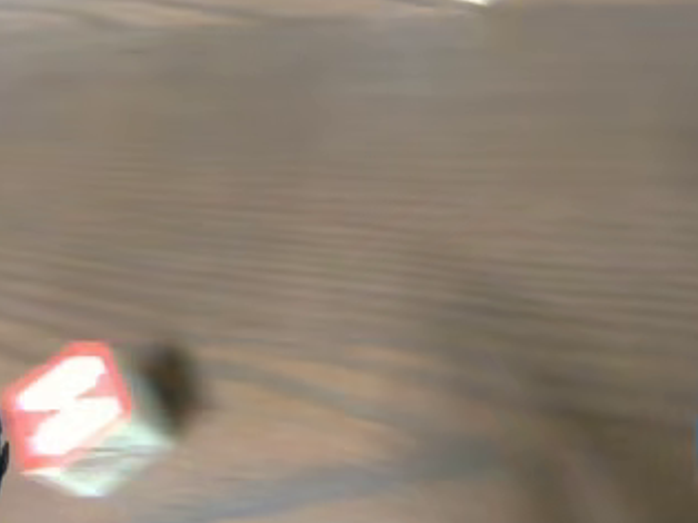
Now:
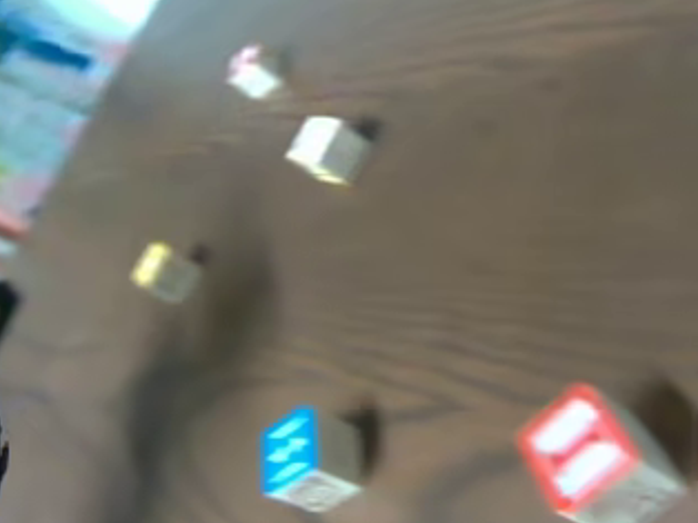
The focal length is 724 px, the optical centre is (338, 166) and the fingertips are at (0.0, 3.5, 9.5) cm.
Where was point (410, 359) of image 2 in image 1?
out of view
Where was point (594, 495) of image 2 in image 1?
[76, 452]
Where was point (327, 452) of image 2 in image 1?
out of view
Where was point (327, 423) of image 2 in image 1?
out of view
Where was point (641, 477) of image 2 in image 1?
[127, 432]
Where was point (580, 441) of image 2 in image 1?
[74, 400]
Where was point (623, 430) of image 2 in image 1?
[127, 389]
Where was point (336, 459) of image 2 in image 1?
out of view
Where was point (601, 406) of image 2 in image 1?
[108, 365]
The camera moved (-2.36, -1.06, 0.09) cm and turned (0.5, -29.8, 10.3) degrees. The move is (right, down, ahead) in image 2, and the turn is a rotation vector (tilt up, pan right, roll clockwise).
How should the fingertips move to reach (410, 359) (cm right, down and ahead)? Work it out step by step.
In image 1: out of view, so can't triangulate
Estimated depth ≈ 32.7 cm
Right of the camera = (x − centre x) × depth / focal length = (410 − 338) × 32.7 / 724 = 3.3 cm
Down from the camera = (y − centre y) × depth / focal length = (359 − 166) × 32.7 / 724 = 8.7 cm
Offset = (right, down, depth) − fingertips = (3.3, 8.7, 32.7) − (0.0, 3.5, 9.5) = (3.3, 5.2, 23.2) cm
If I closed now, would that point be between the fingertips? no
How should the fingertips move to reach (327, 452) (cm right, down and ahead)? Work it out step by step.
In image 1: out of view, so can't triangulate
Estimated depth ≈ 30.4 cm
Right of the camera = (x − centre x) × depth / focal length = (327 − 338) × 30.4 / 724 = -0.5 cm
Down from the camera = (y − centre y) × depth / focal length = (452 − 166) × 30.4 / 724 = 12.0 cm
Offset = (right, down, depth) − fingertips = (-0.5, 12.0, 30.4) − (0.0, 3.5, 9.5) = (-0.5, 8.5, 20.9) cm
If I closed now, would that point be between the fingertips? no
